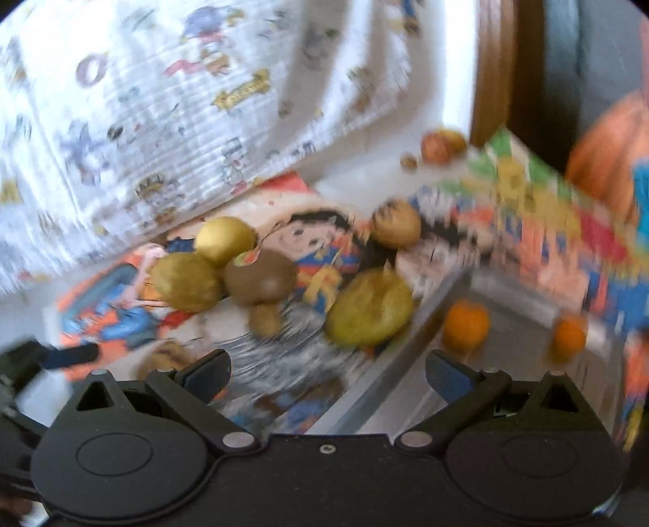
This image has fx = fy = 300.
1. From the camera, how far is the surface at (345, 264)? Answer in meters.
0.306m
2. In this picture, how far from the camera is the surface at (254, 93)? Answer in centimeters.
28.5cm
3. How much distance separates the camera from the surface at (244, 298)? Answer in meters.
0.244m
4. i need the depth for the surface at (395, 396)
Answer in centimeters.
19.9cm
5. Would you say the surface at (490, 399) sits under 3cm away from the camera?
no
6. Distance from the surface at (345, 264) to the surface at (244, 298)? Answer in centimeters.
11.1cm
